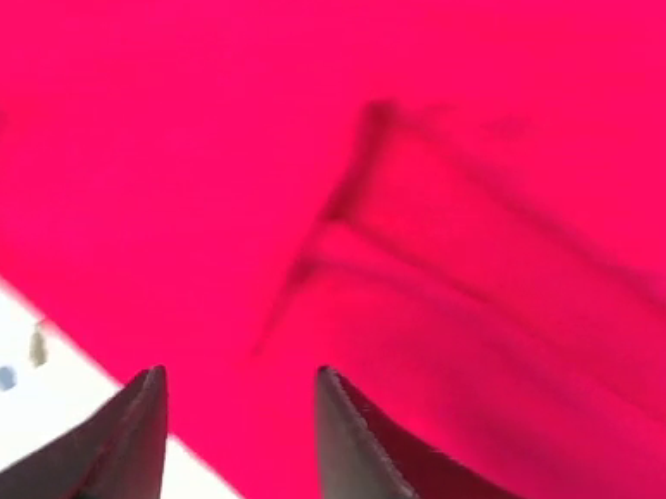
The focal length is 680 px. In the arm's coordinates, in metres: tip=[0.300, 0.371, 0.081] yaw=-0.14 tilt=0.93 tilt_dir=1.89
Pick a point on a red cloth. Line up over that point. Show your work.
Red cloth: at (121, 82)
Where the gripper would land: (353, 350)
Offset right in the picture ~ -0.082 m
Offset up in the picture ~ 0.088 m
Picture right, in the arm's axes = (cos(yaw), sin(yaw)) = (cos(-0.14), sin(-0.14)) = (0.990, -0.140)
Picture up, in the arm's axes = (-sin(yaw), cos(yaw)) = (0.140, 0.990)
Move = offset right * picture right + offset up * picture up = -0.082 * (0.990, -0.140) + 0.088 * (0.140, 0.990) = (-0.069, 0.099) m
Target = tip + move = (0.300, 0.371) + (-0.069, 0.099) = (0.231, 0.470) m
Distance to move = sqrt((-0.069)**2 + 0.099**2) = 0.121 m
Lined up to begin with (within 0.02 m)? 0.121 >= 0.02, so no
